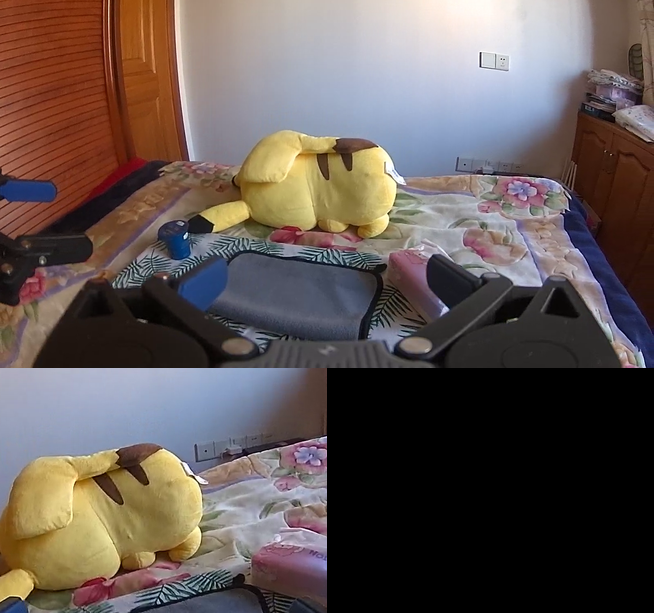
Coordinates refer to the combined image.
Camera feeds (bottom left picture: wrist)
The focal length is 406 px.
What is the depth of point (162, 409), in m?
1.723
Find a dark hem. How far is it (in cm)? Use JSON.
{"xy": [150, 607], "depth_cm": 59.6}
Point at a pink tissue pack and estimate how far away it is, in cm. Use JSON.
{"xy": [304, 571], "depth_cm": 54.9}
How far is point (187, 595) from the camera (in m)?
0.614
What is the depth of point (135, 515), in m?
0.714
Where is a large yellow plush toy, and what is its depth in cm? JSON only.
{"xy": [98, 519], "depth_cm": 69.7}
